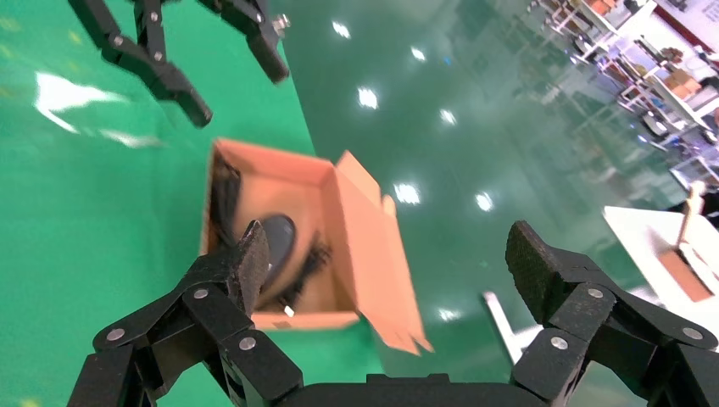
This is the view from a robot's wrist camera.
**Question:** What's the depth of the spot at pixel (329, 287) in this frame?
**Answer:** 53.0 cm

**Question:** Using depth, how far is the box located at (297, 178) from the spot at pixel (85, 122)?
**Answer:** 28.9 cm

